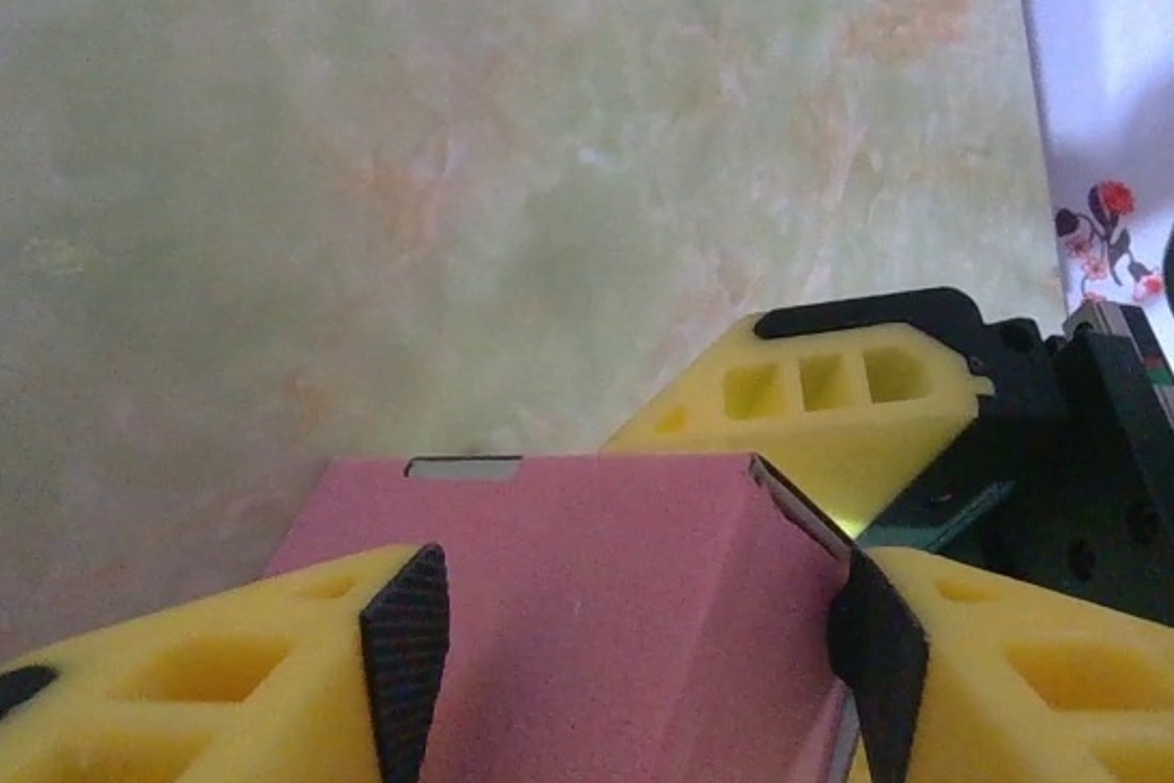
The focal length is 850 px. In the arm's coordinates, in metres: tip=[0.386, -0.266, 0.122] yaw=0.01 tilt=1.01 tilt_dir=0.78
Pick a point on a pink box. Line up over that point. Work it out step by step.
Pink box: pixel (641, 599)
Where the gripper would land: (644, 534)
Gap right in the image ≈ 0.001 m
Gap up in the image ≈ -0.008 m
Image right, in the arm's axes = (cos(yaw), sin(yaw)) = (cos(0.01), sin(0.01)) = (1.000, 0.010)
Image up, in the arm's axes = (-sin(yaw), cos(yaw)) = (-0.010, 1.000)
Move = gap right × image right + gap up × image up = 0.001 × (1.000, 0.010) + (-0.008) × (-0.010, 1.000) = (0.001, -0.008) m
New position = tip + move = (0.386, -0.266) + (0.001, -0.008) = (0.387, -0.274) m
Length of the move = √(0.001² + (-0.008)²) = 0.008 m
Lined up already (within 0.02 m)? 0.008 < 0.02, so yes
